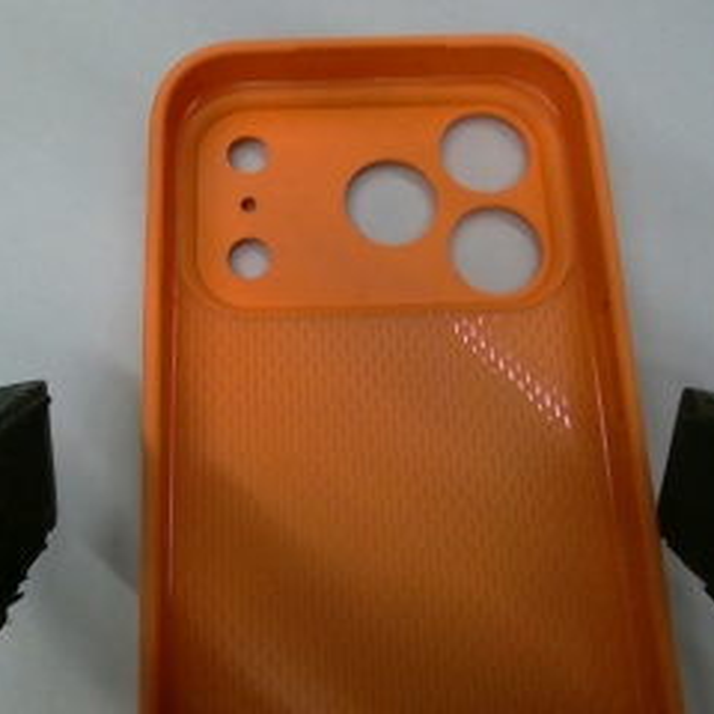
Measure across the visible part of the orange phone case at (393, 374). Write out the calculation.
Physical size ~ 7.7 cm
Edge pixels: (144, 374), (635, 374)
Size in pixels = 635 - 144 = 491 px
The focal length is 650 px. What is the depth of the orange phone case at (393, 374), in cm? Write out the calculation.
Depth = focal length * physical size / size in pixels = 650 * 7.7 / 491 = 10.2 cm
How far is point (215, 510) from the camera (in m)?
0.10
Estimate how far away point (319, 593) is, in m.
0.10
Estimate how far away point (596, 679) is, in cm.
9.5
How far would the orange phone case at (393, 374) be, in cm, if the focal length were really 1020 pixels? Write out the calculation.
Depth = focal length * physical size / size in pixels = 1020 * 7.7 / 491 = 16.0 cm
